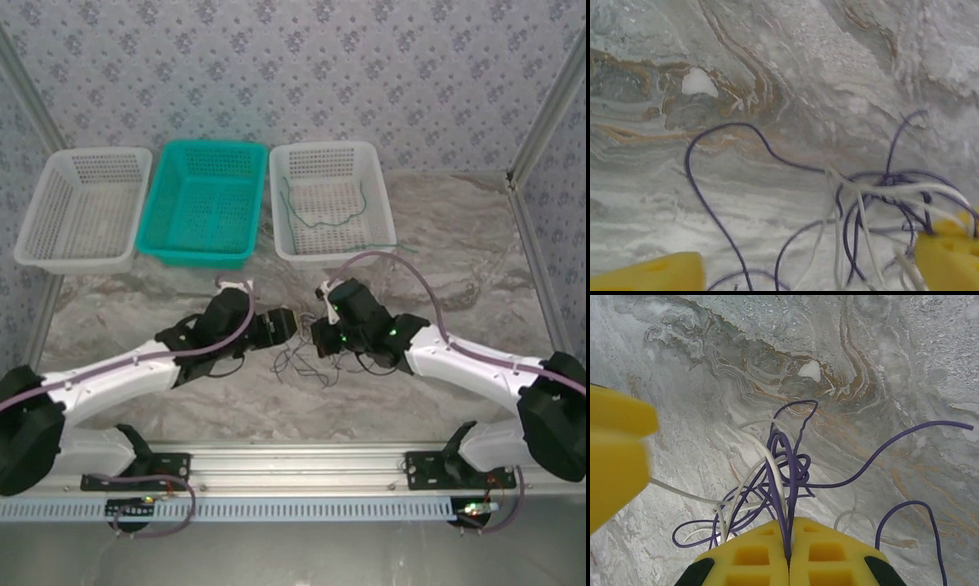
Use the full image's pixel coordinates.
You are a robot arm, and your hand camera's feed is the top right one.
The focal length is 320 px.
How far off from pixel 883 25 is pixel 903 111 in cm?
8.7

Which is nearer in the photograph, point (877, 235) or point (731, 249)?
point (731, 249)

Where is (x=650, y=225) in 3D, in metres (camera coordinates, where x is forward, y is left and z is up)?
(0.173, 0.069, -0.042)

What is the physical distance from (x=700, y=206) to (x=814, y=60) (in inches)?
5.47

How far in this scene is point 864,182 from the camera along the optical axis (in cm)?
25.7

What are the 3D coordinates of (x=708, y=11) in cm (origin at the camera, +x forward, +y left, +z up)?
(21.3, 4.8, 8.6)

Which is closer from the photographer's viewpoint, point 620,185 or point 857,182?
point 620,185

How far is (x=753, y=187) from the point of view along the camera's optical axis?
0.21 meters

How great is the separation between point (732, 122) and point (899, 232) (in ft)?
0.56

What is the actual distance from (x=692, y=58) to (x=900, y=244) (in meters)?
0.22

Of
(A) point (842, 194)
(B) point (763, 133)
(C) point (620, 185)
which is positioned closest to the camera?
(C) point (620, 185)

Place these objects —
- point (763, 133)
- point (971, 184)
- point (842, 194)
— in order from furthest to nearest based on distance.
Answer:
point (971, 184) → point (842, 194) → point (763, 133)

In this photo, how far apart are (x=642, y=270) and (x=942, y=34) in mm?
393

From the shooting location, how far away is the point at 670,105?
19.0cm

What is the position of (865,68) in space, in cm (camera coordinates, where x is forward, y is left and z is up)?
(28.2, -7.2, 6.9)

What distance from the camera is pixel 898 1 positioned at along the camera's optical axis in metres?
0.33

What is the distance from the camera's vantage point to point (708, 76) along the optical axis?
20.5cm

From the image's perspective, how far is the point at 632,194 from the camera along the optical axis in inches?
6.76

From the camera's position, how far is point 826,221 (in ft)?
0.76

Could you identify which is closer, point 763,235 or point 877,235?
point 763,235

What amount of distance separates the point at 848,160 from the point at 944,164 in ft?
0.44

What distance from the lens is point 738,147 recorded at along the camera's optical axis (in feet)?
0.68

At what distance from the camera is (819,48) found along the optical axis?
25.7 centimetres
